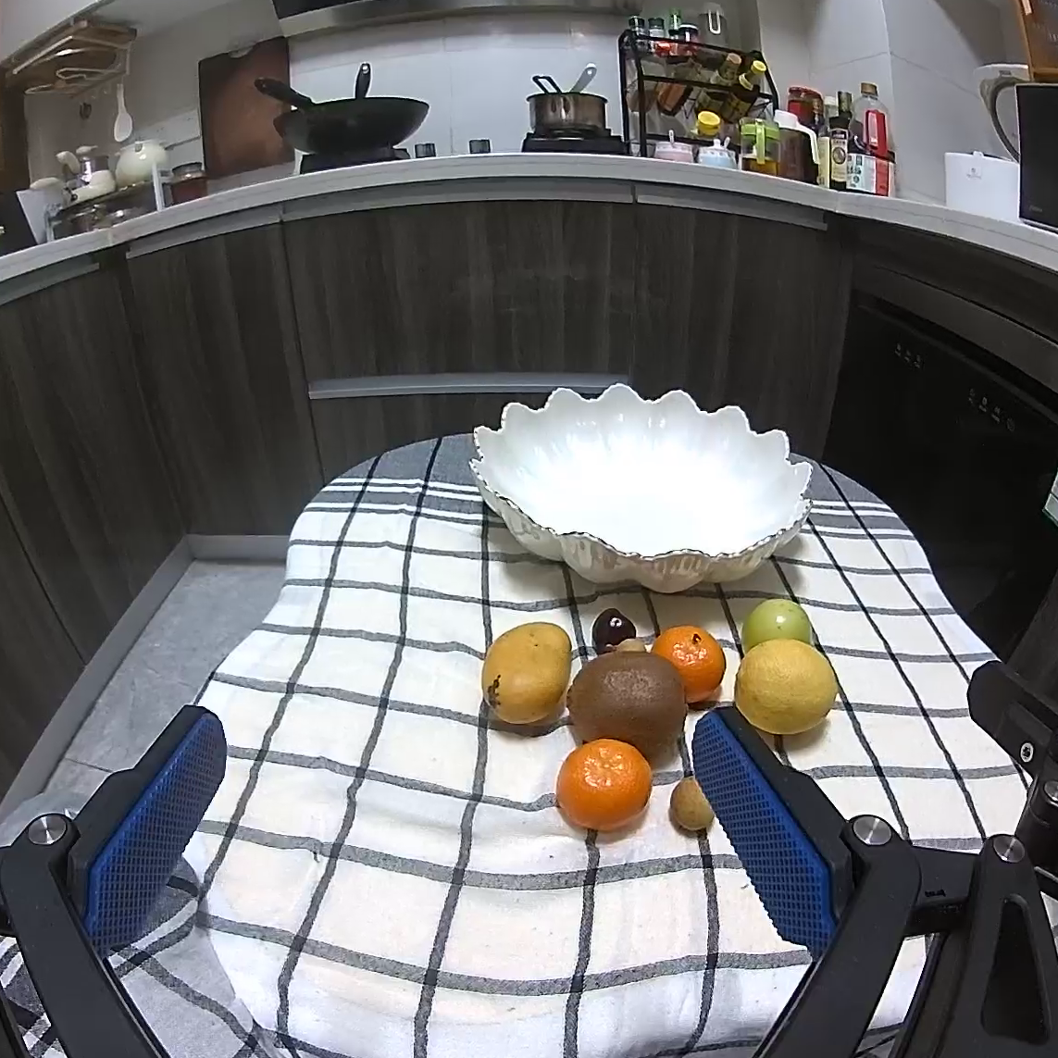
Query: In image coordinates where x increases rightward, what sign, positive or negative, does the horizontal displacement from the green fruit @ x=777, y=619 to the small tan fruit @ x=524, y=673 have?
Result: negative
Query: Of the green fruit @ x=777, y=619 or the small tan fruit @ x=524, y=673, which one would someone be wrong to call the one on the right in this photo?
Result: the small tan fruit
